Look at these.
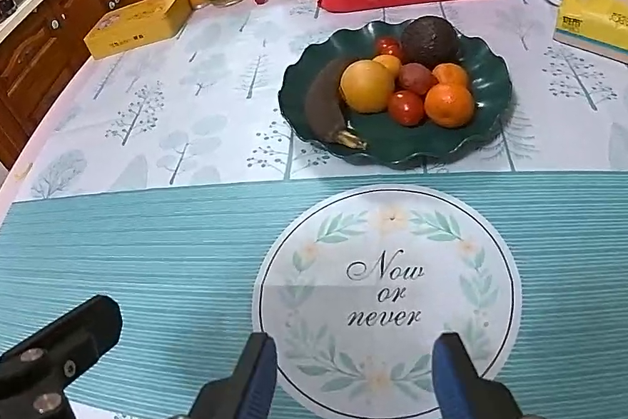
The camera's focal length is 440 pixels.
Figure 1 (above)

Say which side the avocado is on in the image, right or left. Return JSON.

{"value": "right"}

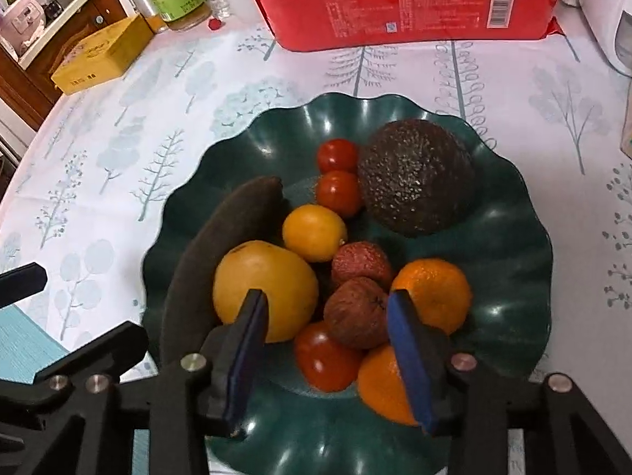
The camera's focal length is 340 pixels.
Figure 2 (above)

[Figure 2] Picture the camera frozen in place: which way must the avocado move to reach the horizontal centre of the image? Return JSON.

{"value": "left"}

